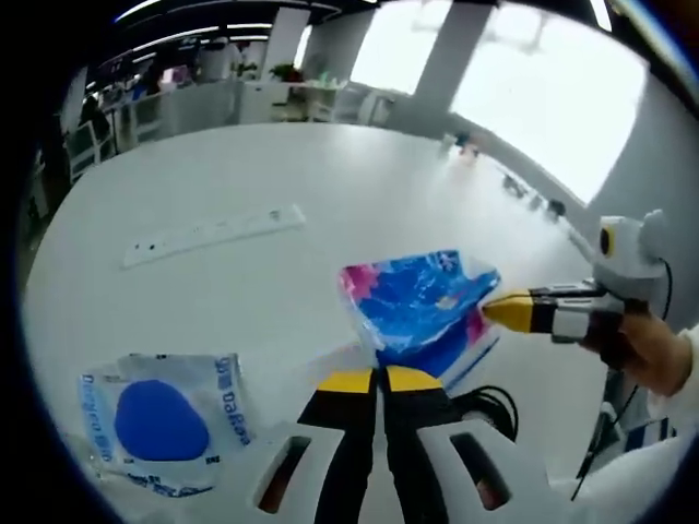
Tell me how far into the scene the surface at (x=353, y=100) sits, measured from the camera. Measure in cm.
220.1 centimeters from the camera.

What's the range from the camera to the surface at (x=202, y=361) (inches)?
5.8 inches or so.

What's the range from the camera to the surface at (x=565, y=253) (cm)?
The depth is 62.3 centimeters.

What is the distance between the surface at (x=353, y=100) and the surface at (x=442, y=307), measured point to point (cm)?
287.1 centimeters or so.

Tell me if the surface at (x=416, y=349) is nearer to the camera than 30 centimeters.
Yes

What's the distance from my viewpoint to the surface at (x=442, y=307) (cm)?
Around 16.0 centimeters.

